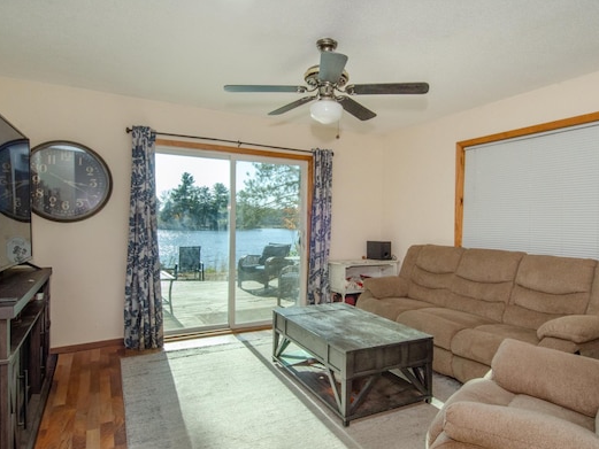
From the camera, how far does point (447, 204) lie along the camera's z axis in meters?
4.26

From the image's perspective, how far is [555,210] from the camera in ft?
10.6

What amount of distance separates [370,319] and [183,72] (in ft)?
8.34

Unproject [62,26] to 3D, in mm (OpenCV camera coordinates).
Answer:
(-1495, -1256, 2558)

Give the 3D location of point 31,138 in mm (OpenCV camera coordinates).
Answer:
(-2376, -770, 3614)

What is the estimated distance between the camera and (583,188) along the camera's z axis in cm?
303

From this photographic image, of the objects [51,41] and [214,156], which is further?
[214,156]

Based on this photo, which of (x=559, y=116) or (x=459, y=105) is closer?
(x=559, y=116)

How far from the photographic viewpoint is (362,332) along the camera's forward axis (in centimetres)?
270

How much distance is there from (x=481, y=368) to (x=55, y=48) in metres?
3.81

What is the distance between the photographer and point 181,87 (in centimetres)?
364

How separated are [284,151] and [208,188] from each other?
101 centimetres

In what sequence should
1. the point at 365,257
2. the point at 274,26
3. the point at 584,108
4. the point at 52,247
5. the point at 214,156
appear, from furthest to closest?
1. the point at 365,257
2. the point at 214,156
3. the point at 52,247
4. the point at 584,108
5. the point at 274,26

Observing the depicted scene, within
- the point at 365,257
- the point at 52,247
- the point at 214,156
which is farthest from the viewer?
the point at 365,257

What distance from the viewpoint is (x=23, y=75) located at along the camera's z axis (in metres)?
3.47

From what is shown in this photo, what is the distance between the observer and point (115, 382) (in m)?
3.07

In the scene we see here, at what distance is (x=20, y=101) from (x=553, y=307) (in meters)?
4.80

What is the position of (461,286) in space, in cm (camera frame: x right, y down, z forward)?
(156, 60, 362)

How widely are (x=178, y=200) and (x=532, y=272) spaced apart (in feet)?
11.5

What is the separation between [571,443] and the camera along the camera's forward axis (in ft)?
3.60

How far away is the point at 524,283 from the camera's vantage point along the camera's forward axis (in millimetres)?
3103

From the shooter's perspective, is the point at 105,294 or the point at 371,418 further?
the point at 105,294

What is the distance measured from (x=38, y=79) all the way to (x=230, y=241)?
2304 mm
